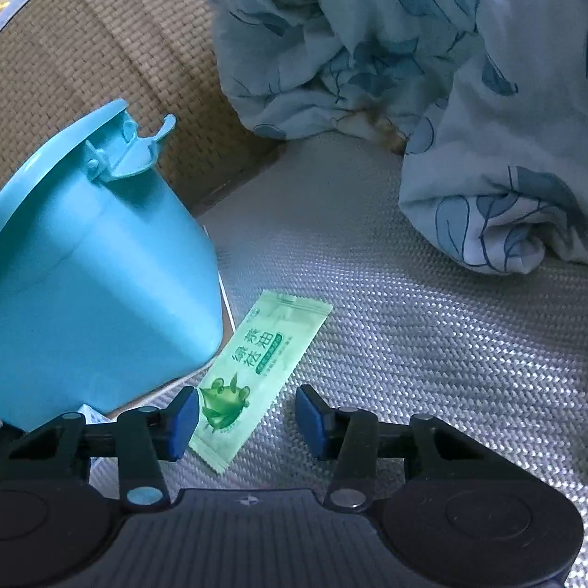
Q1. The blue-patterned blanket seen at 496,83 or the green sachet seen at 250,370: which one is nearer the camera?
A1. The blue-patterned blanket

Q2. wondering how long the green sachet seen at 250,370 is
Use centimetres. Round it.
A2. About 10cm

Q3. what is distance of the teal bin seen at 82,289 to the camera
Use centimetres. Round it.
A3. About 15cm

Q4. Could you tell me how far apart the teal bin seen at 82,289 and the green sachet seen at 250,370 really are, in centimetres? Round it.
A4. About 10cm

